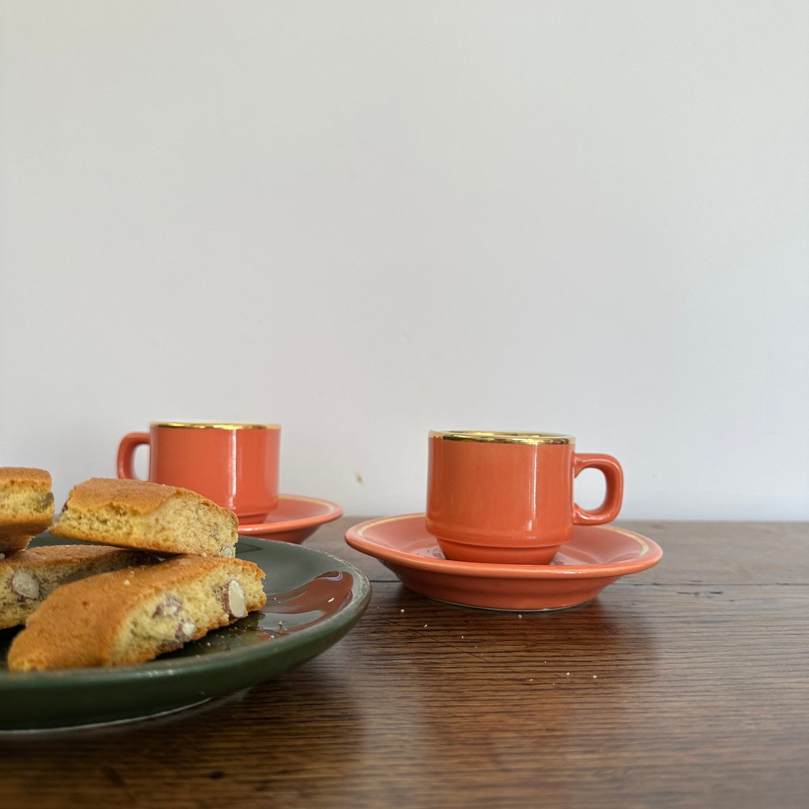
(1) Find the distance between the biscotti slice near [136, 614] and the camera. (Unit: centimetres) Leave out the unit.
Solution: 29.6
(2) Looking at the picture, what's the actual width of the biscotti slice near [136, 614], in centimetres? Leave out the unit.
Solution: 2.7
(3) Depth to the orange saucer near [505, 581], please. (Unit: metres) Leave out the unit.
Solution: 0.368
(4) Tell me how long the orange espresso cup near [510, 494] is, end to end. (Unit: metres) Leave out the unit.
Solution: 0.078
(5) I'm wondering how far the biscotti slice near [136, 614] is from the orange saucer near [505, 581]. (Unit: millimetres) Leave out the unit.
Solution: 137
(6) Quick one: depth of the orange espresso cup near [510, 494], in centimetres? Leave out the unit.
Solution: 39.2
